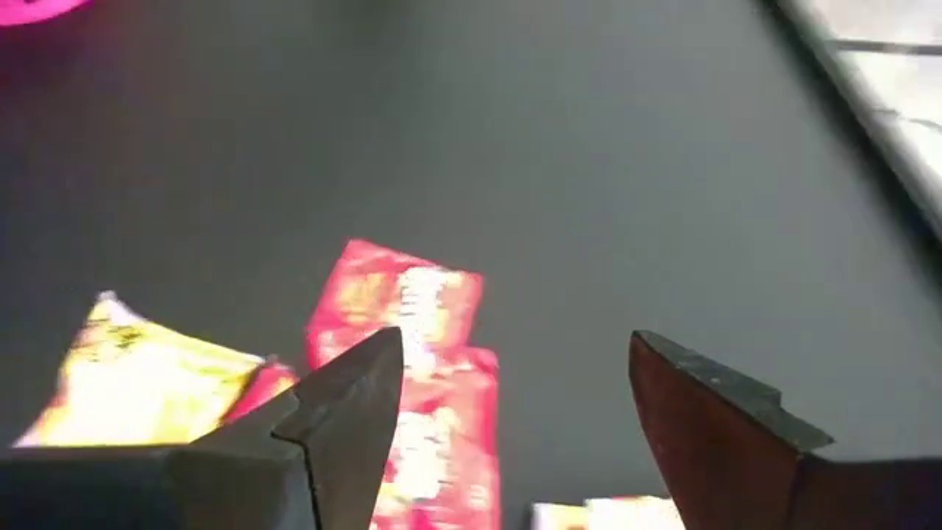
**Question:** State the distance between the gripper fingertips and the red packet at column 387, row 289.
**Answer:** 15.0 cm

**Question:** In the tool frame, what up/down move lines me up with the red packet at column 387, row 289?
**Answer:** down 4.3 cm

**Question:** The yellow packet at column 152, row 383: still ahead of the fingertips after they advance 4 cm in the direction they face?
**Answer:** yes

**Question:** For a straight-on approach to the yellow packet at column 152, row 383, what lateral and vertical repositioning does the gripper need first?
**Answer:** left 14.8 cm; down 6.1 cm

